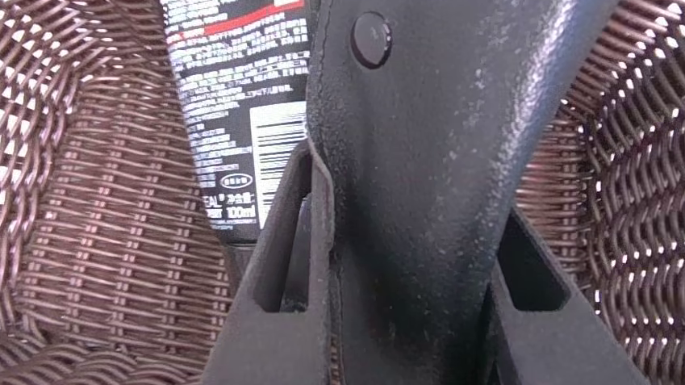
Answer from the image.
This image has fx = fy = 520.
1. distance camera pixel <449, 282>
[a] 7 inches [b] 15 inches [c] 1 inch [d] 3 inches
[d] 3 inches
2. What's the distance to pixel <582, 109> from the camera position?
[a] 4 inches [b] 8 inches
[b] 8 inches
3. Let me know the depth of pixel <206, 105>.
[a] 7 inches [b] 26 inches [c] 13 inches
[a] 7 inches
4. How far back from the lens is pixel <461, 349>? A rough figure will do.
3 inches
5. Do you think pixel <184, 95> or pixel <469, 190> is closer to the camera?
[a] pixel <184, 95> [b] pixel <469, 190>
[b] pixel <469, 190>
